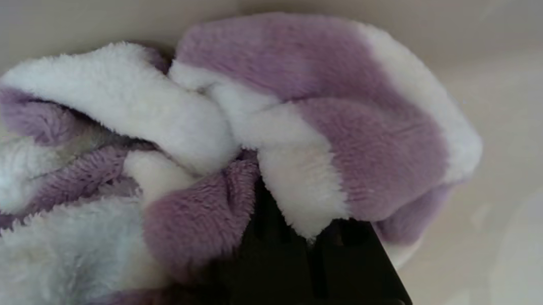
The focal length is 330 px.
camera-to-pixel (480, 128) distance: 6.1 inches
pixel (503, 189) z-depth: 6.2 inches
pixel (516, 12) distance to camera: 5.6 inches
